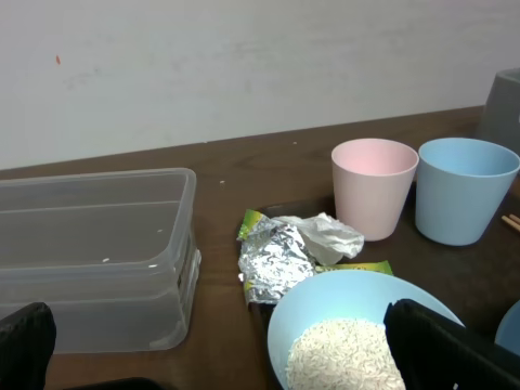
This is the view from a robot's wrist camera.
Suppose two grippers wait at opposite side edges of the image. Which one, right or left, has the longer reach to the pale pink cup?
A) left B) right
A

Which side should I shove the pale pink cup from, left or right, so it slides out of the frame across the more distant side edge?
A) left B) right
B

